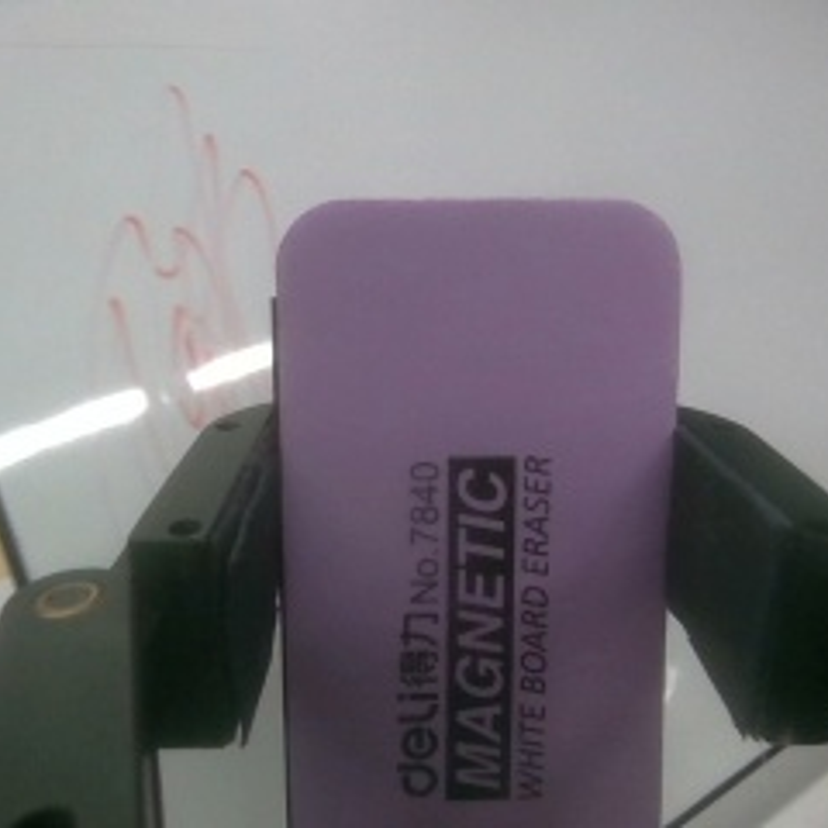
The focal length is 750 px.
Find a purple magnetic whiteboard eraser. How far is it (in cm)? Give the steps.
Location: (481, 315)
Edges: (284, 514), (664, 514)
Span in the image = 664 - 284 = 380 px
True span ≈ 4.6 cm
Distance = focal length · true span / span in the image = 750 · 4.6 / 380 = 9.1 cm
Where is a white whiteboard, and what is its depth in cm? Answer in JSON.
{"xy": [108, 139], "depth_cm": 21.2}
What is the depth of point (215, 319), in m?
0.21
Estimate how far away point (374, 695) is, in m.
0.09
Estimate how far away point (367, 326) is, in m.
0.09
